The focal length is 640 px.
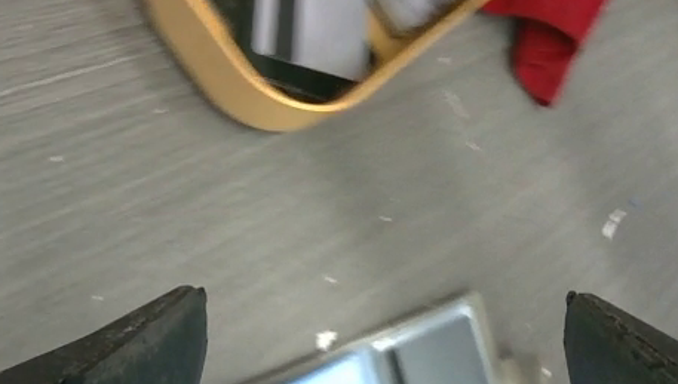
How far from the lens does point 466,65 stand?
1.204 ft

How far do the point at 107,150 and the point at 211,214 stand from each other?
46 mm

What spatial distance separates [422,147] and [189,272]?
141 millimetres

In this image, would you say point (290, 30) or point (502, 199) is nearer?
point (290, 30)

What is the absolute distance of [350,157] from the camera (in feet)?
1.022

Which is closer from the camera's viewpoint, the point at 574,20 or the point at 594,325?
the point at 594,325

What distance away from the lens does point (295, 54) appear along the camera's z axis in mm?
290

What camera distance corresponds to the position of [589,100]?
426 millimetres

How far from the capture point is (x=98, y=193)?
24.9cm

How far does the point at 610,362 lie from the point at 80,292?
0.190 m

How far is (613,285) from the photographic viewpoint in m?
0.400

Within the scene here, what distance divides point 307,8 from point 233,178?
86 mm

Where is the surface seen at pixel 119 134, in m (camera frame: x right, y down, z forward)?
(-0.084, -0.022, 0.257)

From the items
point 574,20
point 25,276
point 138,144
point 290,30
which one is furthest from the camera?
point 574,20

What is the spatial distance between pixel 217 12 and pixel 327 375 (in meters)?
0.159

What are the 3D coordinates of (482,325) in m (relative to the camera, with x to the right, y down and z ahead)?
(0.075, 0.069, 0.323)

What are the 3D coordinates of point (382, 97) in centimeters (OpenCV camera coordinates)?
(2.3, -4.8, 33.0)

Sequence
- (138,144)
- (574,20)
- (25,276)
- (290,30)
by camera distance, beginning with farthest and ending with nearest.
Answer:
(574,20) → (290,30) → (138,144) → (25,276)

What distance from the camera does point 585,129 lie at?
417 mm

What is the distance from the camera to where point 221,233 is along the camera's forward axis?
27.0 centimetres

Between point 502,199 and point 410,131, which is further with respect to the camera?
point 502,199

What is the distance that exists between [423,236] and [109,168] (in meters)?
0.153

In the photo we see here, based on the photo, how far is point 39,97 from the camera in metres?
0.245
